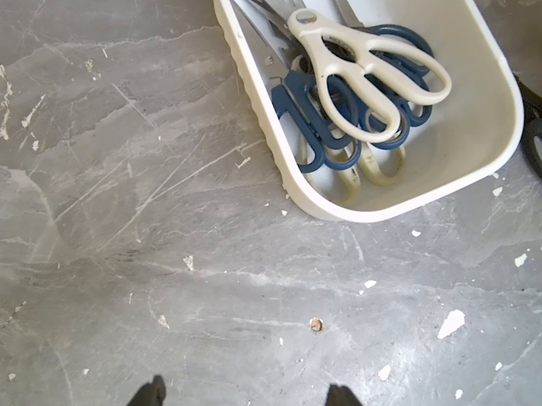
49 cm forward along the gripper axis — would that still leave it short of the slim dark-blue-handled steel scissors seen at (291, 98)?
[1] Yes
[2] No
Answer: 2
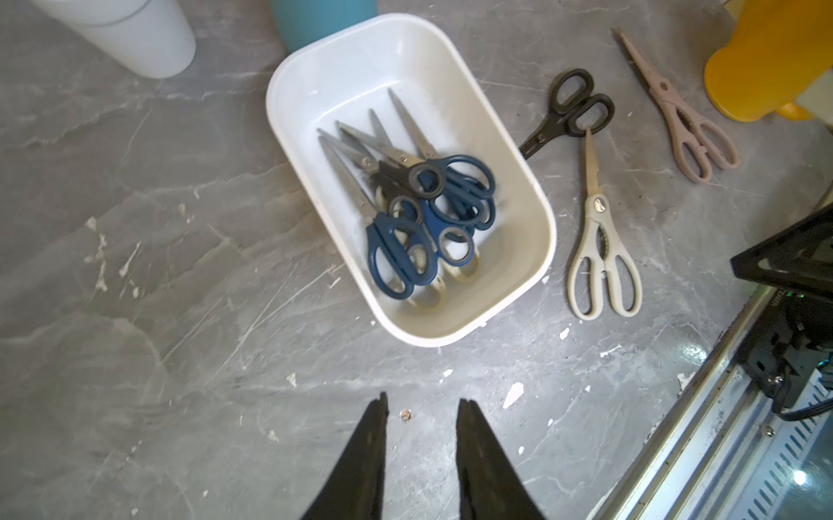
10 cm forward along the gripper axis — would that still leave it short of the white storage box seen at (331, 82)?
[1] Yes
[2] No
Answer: 1
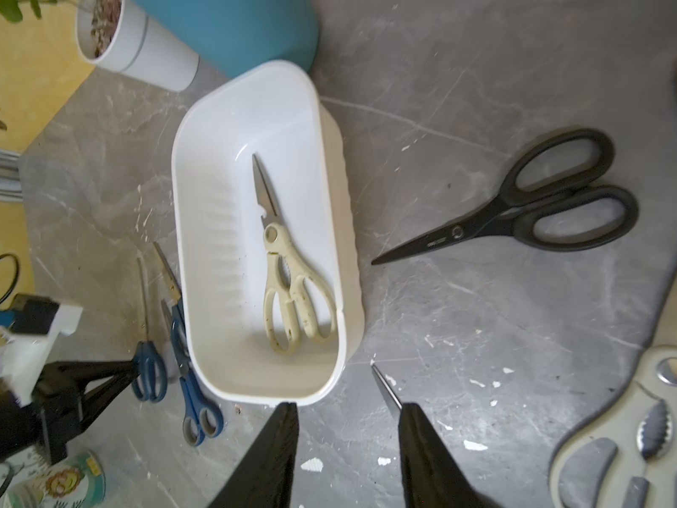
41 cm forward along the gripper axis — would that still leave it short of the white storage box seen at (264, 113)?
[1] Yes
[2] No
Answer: 2
